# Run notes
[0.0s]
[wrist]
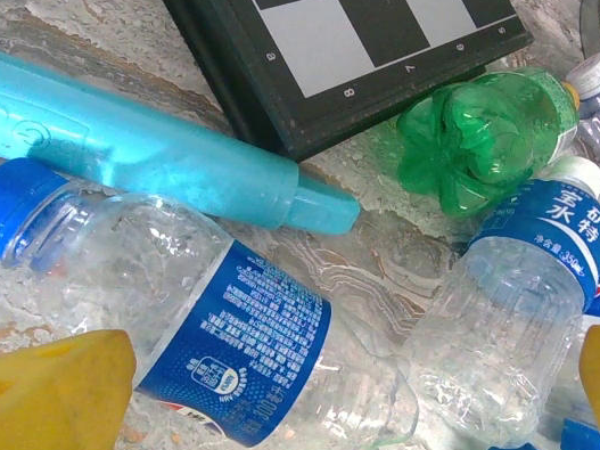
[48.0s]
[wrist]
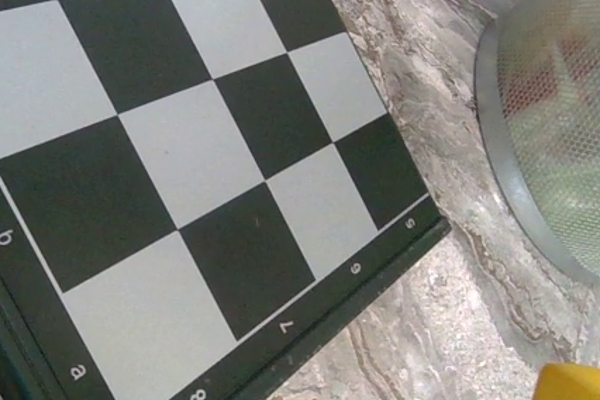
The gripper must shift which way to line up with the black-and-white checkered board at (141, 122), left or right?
Left for the black-and-white checkered board at (141, 122).

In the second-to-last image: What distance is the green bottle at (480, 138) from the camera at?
Estimated at 18.8 cm.

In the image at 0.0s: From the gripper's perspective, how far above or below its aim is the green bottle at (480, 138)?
Estimate: 0.8 cm up.

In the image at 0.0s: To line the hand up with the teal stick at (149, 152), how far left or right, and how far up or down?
7.2 cm to the left and 1.5 cm up, then it's aligned.

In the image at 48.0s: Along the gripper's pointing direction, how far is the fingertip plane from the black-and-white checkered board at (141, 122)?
Looks like 9.6 cm.

